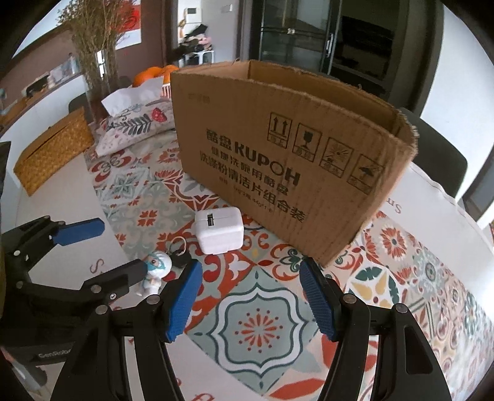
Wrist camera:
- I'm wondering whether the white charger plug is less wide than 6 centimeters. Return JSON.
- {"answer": true}
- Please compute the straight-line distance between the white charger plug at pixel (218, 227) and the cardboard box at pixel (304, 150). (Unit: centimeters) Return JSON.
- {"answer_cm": 9.6}
